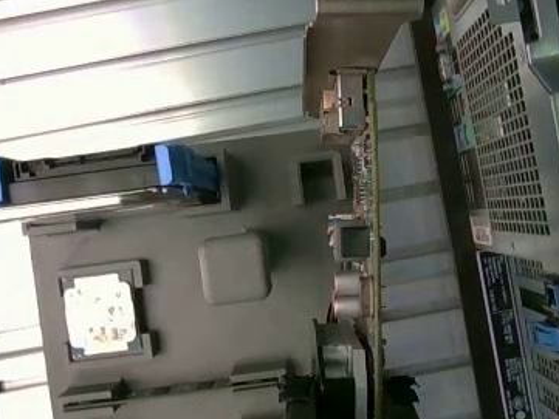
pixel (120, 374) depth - 40.7cm
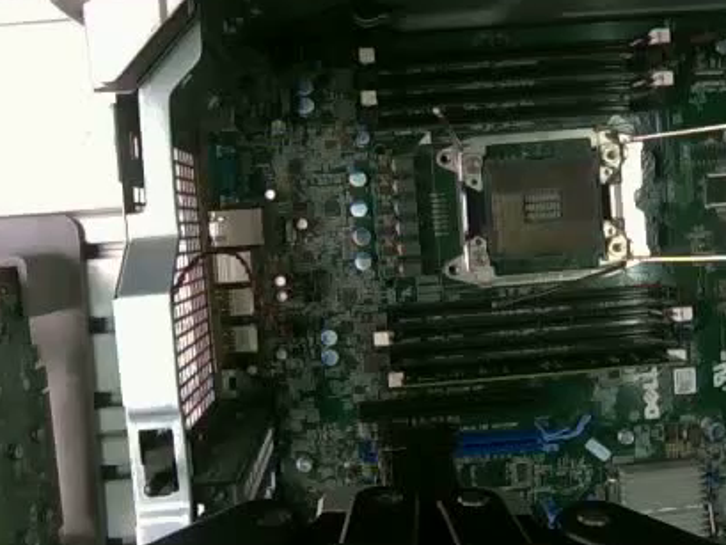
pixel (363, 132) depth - 34.3cm
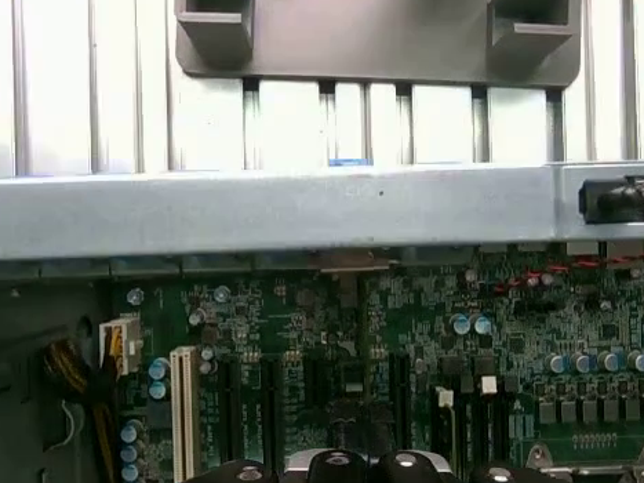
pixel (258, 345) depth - 26.0cm
